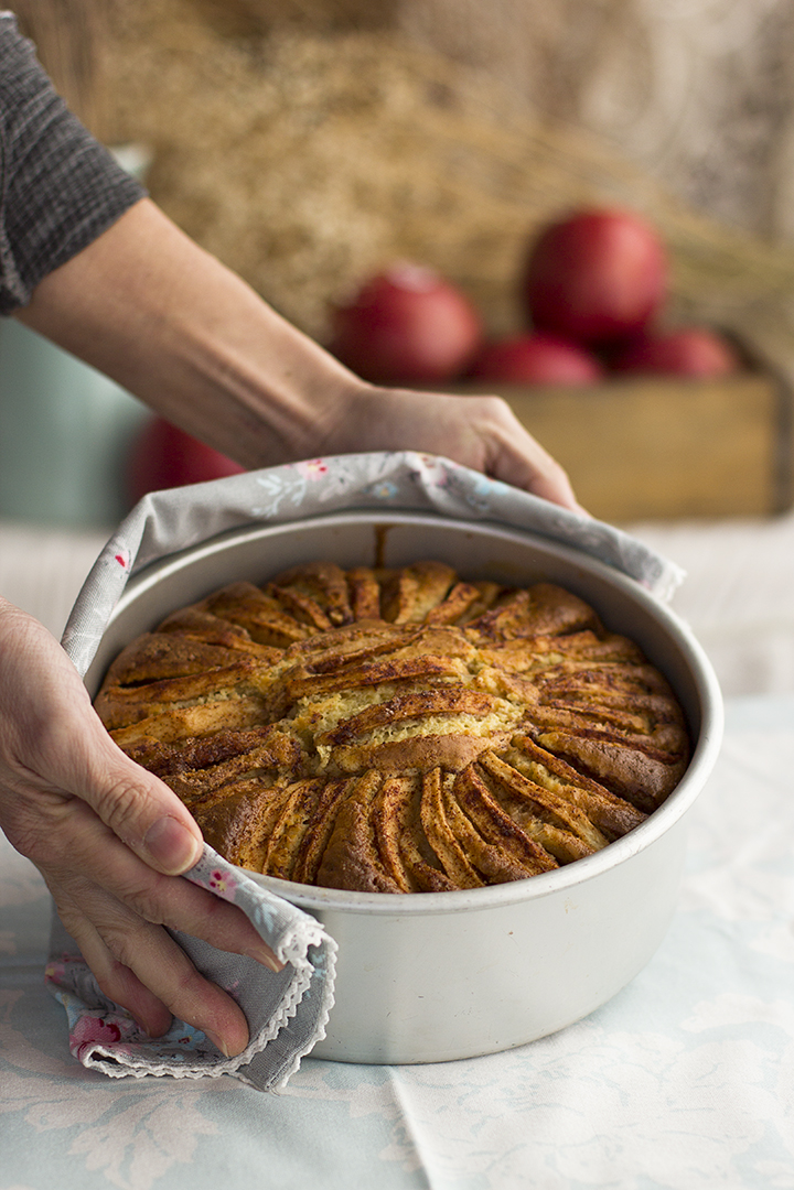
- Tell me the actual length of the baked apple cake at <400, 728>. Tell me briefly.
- Around 8.2 inches long.
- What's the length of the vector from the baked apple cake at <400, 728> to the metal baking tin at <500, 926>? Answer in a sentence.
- It comes to 3.6 inches.
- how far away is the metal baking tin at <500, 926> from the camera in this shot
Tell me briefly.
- Depth: 18.9 inches.
